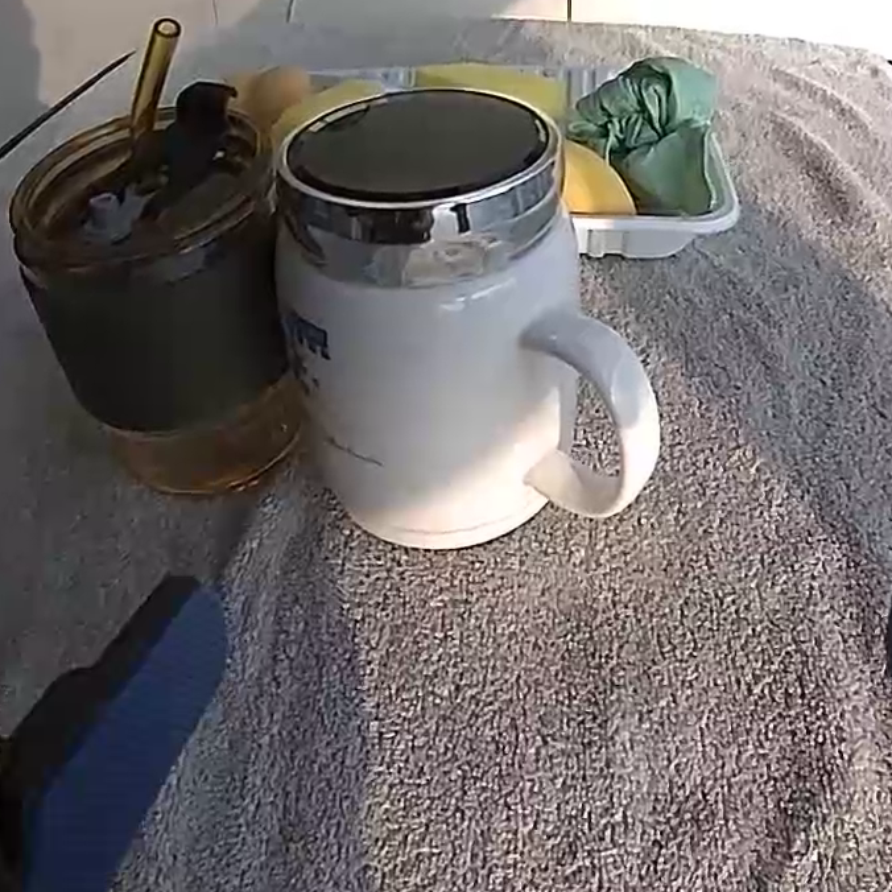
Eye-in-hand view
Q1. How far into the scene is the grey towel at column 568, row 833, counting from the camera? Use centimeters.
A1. It's roughly 17.7 centimeters from the lens.

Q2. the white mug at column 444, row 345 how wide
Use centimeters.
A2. It measures about 7.9 centimeters.

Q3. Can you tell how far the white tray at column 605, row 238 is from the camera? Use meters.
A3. It's roughly 0.359 meters from the lens.

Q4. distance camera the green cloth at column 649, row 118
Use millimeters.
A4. I'd say 395 millimeters.

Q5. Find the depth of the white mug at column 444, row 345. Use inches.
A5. Maybe 7.8 inches.

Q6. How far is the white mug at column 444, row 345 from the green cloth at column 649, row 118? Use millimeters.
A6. Estimated: 241 millimeters.

